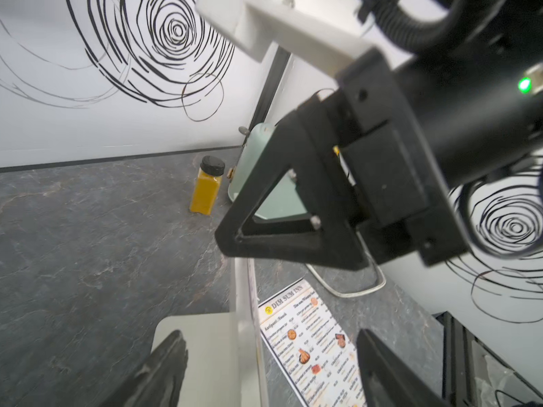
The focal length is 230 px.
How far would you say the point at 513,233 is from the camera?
46.9cm

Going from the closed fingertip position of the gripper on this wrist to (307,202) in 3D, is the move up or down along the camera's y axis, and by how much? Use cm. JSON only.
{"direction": "up", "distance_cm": 5.2}

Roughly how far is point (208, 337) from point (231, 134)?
0.570m

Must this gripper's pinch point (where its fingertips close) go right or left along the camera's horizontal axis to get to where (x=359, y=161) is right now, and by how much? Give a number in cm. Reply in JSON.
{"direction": "right", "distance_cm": 2.8}

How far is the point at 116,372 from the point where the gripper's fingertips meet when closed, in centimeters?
25.0

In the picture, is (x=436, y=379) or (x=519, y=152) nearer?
(x=519, y=152)

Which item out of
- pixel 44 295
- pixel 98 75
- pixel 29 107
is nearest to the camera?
pixel 44 295

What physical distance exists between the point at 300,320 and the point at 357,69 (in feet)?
1.256

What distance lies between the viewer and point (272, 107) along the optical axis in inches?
29.27

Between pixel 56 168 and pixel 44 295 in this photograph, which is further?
pixel 56 168

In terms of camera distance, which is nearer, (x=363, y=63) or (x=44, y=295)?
(x=363, y=63)

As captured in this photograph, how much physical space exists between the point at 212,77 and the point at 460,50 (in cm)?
58.2

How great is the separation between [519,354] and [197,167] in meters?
0.839

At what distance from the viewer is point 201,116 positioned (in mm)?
610

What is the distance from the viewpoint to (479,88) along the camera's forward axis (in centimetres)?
7.7

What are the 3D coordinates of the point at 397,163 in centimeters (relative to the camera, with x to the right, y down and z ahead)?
(3.7, -1.1, 6.7)

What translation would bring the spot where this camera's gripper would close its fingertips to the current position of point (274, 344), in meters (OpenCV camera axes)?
(0.004, 0.143, 0.240)

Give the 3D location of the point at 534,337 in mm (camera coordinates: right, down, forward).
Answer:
(562, 268, 485)

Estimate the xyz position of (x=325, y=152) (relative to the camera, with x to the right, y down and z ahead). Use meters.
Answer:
(0.020, -0.018, 0.087)

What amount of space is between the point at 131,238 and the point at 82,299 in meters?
0.102

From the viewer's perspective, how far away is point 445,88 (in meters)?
0.081

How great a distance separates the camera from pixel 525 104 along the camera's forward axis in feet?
0.246

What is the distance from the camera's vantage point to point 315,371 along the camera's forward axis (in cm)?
33.0

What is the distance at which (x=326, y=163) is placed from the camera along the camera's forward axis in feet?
0.288

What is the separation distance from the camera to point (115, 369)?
0.793ft

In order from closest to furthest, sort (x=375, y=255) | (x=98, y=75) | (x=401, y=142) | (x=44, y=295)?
(x=401, y=142), (x=375, y=255), (x=44, y=295), (x=98, y=75)

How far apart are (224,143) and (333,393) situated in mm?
641
